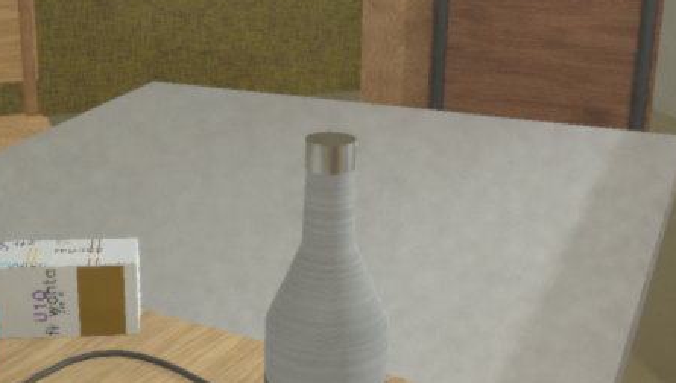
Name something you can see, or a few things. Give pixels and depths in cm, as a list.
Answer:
- box [60, 288]: 109.0 cm

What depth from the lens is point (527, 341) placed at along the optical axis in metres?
1.129

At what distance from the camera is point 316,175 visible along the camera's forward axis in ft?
2.226

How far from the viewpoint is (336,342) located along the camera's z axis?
2.248 feet

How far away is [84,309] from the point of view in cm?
110.0

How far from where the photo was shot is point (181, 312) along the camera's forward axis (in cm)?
116.9

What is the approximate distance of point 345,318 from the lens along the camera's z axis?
688 millimetres
